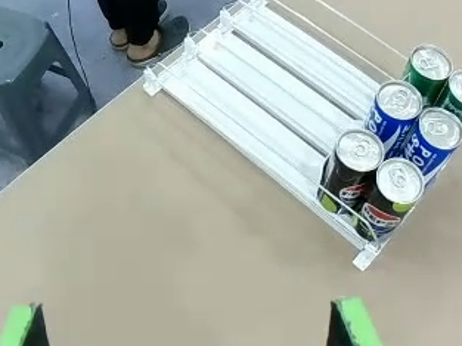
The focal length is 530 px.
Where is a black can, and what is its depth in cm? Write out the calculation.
Position in the image: (353, 163)
Opposite edges: (327, 162), (372, 181)
Apparent size = √((372 - 327)² + (181 - 162)²) = 49 px
Actual size ≈ 5.2 cm
Depth = focal length × actual size / apparent size = 530 × 5.2 / 49 = 56.2 cm
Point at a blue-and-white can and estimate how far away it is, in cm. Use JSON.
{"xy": [399, 104], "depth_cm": 53.4}
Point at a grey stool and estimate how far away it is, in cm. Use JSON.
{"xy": [2, 59], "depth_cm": 137.4}
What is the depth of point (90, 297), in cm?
59.0
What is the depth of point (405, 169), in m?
0.514
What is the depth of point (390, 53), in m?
0.742
